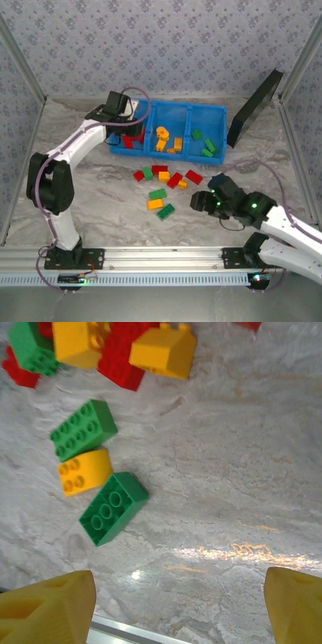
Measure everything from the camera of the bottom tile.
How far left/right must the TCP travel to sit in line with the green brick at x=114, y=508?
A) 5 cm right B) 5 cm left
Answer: B)
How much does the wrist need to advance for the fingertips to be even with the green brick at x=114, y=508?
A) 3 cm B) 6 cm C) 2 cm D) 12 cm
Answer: D)
